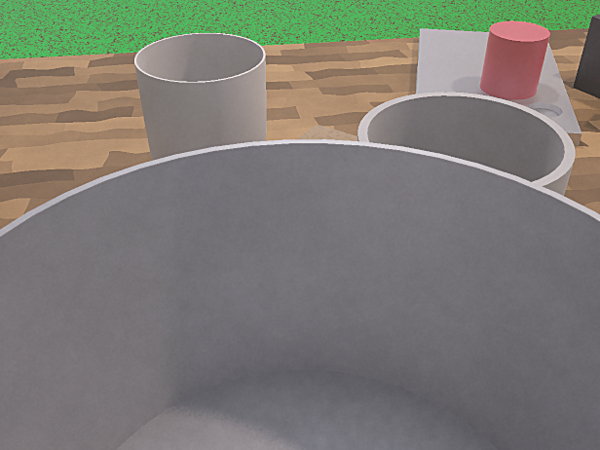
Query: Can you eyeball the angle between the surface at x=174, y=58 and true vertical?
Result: 0°
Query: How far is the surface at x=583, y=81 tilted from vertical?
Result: 0°
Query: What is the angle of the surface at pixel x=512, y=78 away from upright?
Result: 0°
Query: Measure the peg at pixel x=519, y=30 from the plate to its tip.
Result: 2 in
